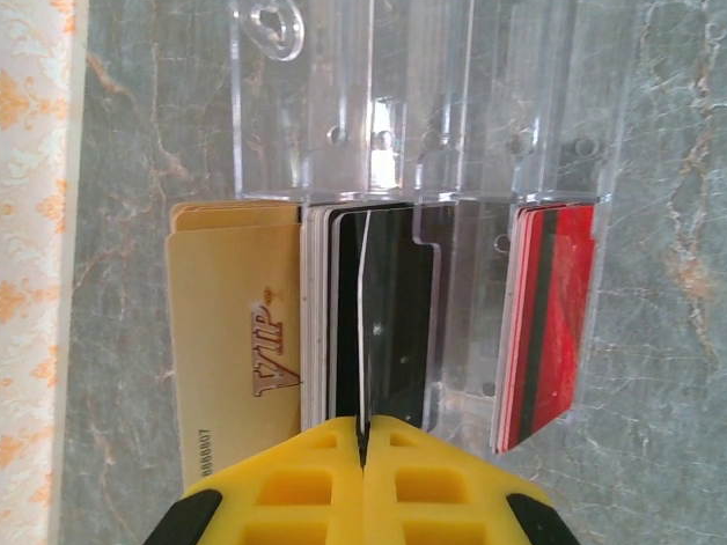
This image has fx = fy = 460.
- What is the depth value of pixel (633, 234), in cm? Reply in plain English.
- The estimated depth of pixel (633, 234) from the camera is 17.6cm.
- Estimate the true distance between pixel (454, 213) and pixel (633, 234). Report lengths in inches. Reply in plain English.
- Straight-line distance, pixel (454, 213) to pixel (633, 234): 2.9in.
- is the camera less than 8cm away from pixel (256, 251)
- no
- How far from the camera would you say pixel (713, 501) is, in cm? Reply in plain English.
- Pixel (713, 501) has a depth from the camera of 18.4cm.
